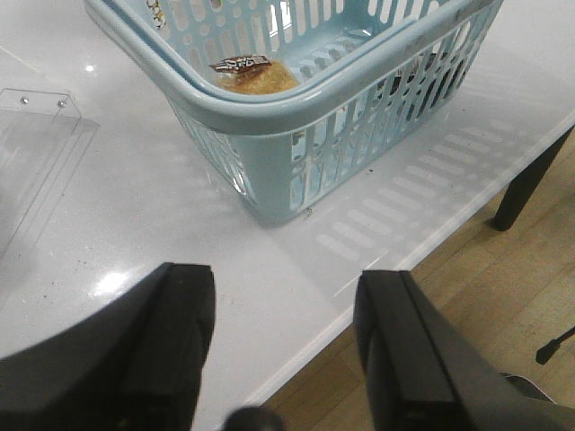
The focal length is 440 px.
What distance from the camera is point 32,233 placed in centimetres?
41.4

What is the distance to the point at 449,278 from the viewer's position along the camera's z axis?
47.76 inches

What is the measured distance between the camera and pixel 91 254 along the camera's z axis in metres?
0.399

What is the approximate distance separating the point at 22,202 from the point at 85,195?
0.061m

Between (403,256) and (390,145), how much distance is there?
0.381ft

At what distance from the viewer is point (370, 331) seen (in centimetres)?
9.7

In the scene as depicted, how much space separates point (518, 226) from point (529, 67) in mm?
914

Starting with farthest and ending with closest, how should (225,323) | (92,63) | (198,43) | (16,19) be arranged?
(16,19), (92,63), (198,43), (225,323)

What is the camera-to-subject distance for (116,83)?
517 mm

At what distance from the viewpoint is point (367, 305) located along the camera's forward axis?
10.1cm

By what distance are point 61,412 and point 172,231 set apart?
0.354 meters

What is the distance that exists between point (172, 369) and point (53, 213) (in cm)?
40.3

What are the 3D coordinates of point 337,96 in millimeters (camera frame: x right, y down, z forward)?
(27, -56, 247)

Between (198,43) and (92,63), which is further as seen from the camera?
(92,63)

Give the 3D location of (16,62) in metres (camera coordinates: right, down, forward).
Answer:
(-0.335, -0.164, 0.547)

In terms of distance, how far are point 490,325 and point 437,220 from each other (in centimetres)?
89.1

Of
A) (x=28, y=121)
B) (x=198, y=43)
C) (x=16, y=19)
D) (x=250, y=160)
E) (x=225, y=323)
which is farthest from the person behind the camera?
(x=16, y=19)

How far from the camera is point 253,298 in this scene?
14.54 inches

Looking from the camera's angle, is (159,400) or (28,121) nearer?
(159,400)

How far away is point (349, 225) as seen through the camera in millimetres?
401

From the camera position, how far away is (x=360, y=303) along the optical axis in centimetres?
10.8

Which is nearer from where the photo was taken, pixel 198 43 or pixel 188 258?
pixel 188 258

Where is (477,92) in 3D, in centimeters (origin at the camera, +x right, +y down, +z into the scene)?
(20.4, -11.2, 47.8)
